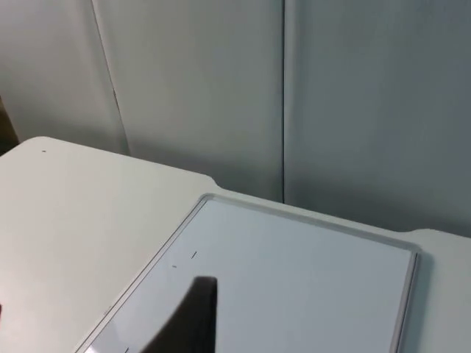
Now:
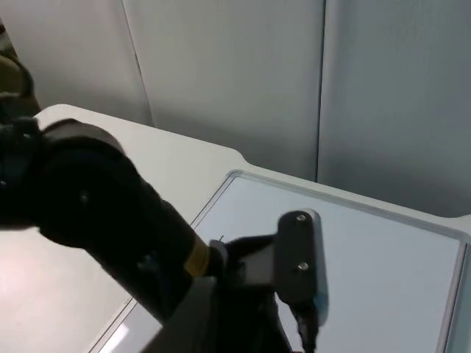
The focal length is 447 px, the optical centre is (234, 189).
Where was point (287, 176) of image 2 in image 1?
[255, 198]
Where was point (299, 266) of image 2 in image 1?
moved
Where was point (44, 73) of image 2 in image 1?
[24, 107]
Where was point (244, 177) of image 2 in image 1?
[216, 200]
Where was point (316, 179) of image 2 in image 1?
[283, 202]
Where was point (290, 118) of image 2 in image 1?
[257, 145]
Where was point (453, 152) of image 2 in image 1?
[402, 173]
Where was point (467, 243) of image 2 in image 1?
[417, 253]
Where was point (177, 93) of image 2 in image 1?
[152, 123]
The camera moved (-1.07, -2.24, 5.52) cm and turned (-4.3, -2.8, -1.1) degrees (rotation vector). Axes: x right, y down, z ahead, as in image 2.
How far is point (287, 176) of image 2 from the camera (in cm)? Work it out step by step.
Same point in image 1: (255, 198)
Lens distortion: small
With the camera's turn undone = (255, 198) rotated by (4.3, 2.8, 1.1) degrees = (277, 165)
Parallax in y = 165 − 176 = -11 px
Pixels from centre = 165 − 189 = -24 px
Depth = (focal length × move down − pixels from centre × move ahead) ÷ parallax = (447 × (-2.24) − (-24) × 5.52) ÷ (-11) = (-1001.28 − (-132.48)) ÷ (-11) = -868.8 ÷ (-11) = 79.0 cm
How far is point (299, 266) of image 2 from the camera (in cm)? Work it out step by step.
Same point in image 1: it moved, so can't triangulate
Estimated depth ≈ 26.5 cm
